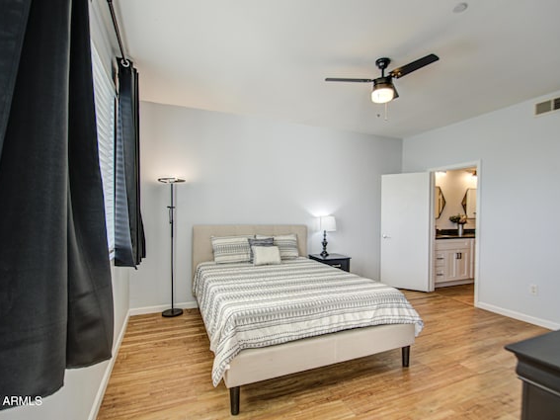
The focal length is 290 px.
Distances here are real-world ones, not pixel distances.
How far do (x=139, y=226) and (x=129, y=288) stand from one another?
1.40 metres

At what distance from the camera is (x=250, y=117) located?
4.29 m

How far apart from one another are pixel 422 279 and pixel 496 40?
3594 millimetres

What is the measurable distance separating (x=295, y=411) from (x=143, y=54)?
3163 mm

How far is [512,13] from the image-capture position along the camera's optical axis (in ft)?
6.48

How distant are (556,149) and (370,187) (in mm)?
2539

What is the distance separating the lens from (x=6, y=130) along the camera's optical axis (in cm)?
52

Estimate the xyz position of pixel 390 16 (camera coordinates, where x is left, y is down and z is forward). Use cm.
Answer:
(-80, -140, 204)

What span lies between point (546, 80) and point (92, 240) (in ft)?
14.0

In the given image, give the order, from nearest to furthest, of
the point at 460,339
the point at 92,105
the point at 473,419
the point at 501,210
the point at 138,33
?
the point at 92,105
the point at 473,419
the point at 138,33
the point at 460,339
the point at 501,210

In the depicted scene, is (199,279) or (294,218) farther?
(294,218)

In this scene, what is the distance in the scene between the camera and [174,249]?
391 centimetres

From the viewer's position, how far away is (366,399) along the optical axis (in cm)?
202

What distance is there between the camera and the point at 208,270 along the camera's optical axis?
3.34 meters

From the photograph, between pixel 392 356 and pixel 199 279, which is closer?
pixel 392 356

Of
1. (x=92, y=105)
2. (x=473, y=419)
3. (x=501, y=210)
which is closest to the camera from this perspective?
(x=92, y=105)

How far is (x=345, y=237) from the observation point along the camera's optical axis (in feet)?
16.4

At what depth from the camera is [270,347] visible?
1.98 m

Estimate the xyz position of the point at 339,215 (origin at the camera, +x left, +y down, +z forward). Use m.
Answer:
(-1.04, 0.10, 4.96)

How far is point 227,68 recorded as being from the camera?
9.39 feet

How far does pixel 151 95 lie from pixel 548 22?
12.7ft

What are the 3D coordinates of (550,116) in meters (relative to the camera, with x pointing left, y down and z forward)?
(-3.22, -1.12, 3.31)

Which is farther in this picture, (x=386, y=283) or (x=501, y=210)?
(x=386, y=283)
